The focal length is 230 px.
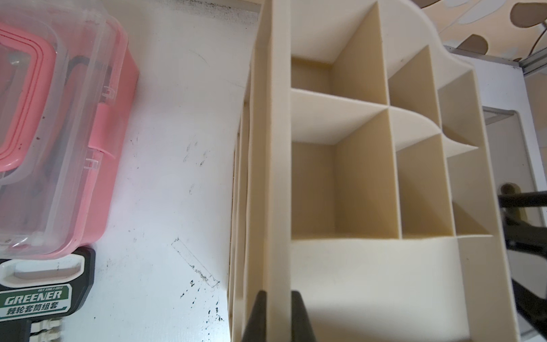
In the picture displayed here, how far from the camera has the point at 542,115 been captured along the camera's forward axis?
570 millimetres

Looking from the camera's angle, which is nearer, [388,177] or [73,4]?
[388,177]

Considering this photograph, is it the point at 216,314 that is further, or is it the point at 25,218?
the point at 216,314

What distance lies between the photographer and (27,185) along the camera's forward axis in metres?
0.204

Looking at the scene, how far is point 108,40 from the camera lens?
26.9 centimetres

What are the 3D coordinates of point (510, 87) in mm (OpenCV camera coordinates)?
(614, -201, 569)

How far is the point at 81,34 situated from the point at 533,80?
0.963 m

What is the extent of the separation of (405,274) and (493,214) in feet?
0.234

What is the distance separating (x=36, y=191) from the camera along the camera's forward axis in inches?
8.21

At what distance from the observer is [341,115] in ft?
0.449

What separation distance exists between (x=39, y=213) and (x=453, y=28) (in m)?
0.758

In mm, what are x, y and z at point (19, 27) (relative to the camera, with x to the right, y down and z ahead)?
(-238, -125, 219)

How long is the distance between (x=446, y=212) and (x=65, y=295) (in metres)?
0.399

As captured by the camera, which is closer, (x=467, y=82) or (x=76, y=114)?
(x=467, y=82)

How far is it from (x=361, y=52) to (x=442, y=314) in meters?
0.182

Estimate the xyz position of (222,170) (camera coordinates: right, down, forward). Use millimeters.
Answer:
(-79, 0, 355)

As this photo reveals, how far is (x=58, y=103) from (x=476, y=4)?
0.696 metres

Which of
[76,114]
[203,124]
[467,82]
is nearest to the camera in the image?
[467,82]

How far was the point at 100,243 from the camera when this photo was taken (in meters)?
0.304

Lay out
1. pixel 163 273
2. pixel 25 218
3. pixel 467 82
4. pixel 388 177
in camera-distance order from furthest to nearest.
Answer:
1. pixel 163 273
2. pixel 25 218
3. pixel 467 82
4. pixel 388 177

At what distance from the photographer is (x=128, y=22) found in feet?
1.204

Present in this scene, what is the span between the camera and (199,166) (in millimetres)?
349

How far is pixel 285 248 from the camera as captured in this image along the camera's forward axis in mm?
77
